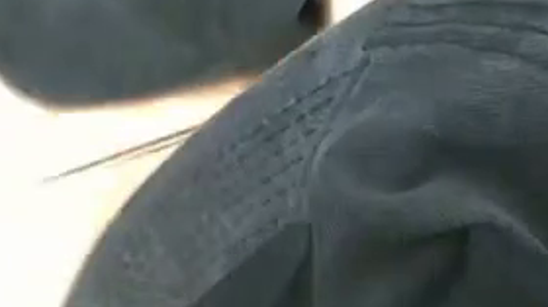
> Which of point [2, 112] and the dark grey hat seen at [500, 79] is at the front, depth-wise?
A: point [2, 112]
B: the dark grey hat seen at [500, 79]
B
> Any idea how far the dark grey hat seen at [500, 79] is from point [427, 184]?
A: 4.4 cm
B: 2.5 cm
B
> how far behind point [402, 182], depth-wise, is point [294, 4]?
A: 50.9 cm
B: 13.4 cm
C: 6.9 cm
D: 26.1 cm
B
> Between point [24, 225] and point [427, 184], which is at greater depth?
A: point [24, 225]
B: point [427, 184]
A
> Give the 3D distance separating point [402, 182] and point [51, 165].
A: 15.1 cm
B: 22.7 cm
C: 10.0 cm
B
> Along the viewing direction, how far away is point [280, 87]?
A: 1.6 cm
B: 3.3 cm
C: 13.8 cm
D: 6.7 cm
C
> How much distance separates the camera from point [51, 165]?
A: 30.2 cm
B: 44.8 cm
A
